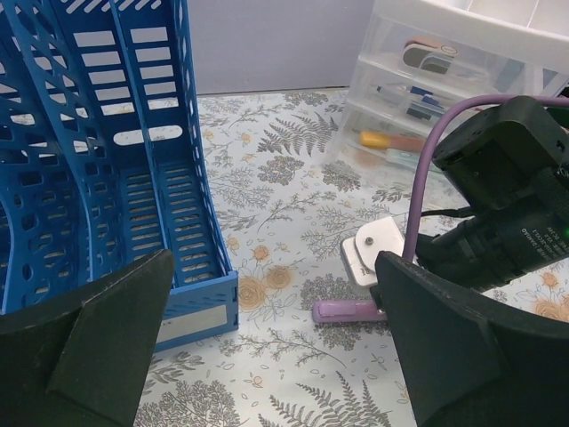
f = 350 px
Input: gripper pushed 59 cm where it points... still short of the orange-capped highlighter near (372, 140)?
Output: No.
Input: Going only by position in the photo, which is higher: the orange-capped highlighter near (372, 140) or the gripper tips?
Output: The orange-capped highlighter near (372, 140).
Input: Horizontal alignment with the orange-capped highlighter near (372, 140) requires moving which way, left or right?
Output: Right.
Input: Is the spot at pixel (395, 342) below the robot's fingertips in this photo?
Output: Yes.
